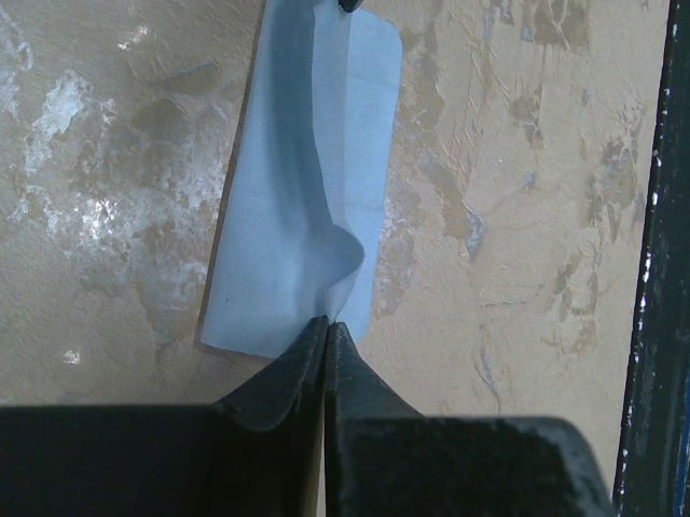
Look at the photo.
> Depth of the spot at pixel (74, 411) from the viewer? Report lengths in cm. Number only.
3.4
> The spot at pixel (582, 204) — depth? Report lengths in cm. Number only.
24.0
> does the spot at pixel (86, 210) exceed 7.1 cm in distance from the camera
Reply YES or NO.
YES
